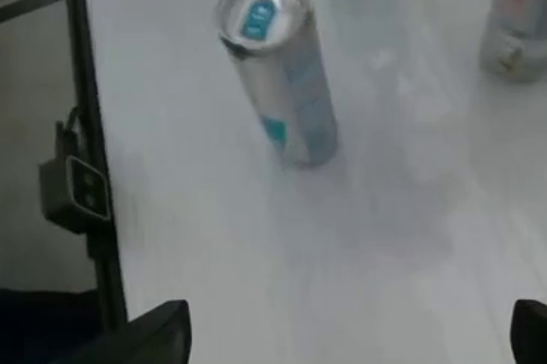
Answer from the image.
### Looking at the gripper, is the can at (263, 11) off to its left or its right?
Left

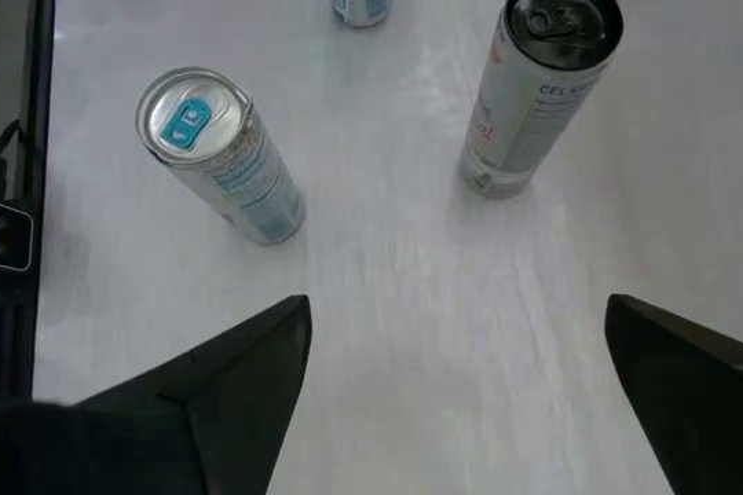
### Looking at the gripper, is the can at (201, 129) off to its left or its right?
Left

